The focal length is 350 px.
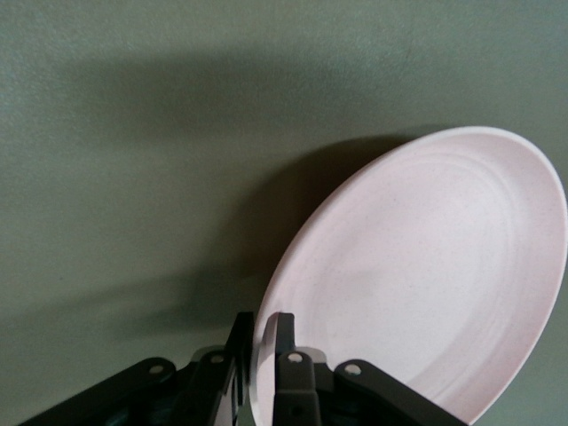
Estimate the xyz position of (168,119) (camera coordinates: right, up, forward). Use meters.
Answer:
(-0.045, 0.037, 0.130)

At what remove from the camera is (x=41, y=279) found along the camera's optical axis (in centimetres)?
13.3

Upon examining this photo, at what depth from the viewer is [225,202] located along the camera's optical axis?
147mm

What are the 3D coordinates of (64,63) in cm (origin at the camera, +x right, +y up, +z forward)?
(-7.5, 5.2, 11.5)

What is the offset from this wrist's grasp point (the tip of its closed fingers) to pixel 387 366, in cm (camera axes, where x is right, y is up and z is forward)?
(7.0, -2.7, 3.9)

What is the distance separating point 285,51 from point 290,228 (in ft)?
0.248

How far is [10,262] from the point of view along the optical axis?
0.128 m

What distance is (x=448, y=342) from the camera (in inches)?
8.38

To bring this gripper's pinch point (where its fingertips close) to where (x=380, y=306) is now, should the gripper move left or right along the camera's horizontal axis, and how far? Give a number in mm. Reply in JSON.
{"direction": "right", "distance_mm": 61}

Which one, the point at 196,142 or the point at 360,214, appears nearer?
the point at 196,142

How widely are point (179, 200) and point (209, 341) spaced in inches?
2.83

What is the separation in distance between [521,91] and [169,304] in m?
0.207

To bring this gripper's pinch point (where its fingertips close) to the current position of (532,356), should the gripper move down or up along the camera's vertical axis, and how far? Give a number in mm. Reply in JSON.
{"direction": "down", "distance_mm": 45}

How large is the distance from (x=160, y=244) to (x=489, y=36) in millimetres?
180

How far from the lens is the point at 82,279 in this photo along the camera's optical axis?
5.44 inches

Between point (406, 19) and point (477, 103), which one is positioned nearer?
point (406, 19)

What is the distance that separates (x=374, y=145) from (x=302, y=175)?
3.8 cm

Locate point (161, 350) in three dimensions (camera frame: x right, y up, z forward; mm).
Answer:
(-58, -62, 160)

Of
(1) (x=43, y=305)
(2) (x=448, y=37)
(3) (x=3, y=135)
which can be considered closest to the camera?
(3) (x=3, y=135)

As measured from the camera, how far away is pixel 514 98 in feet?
0.589

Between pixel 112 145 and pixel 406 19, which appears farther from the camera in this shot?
pixel 406 19

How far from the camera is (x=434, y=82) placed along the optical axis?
0.162 m

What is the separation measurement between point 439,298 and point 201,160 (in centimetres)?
15.3

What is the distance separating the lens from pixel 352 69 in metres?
0.147

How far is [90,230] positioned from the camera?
0.134 metres

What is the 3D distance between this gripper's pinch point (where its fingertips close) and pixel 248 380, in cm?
2.3

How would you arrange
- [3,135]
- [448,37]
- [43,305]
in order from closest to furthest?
[3,135], [43,305], [448,37]
